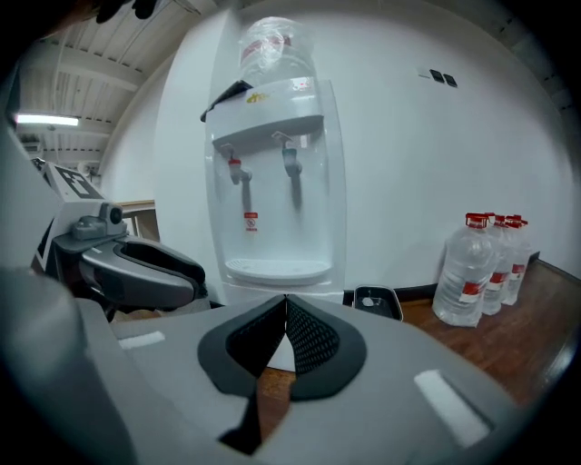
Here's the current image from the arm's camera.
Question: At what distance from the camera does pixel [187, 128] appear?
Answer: about 18.8 inches

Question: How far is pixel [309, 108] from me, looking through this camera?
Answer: about 7.8 inches

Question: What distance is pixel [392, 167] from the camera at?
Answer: about 19.5 inches

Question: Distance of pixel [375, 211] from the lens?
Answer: about 21.5 inches

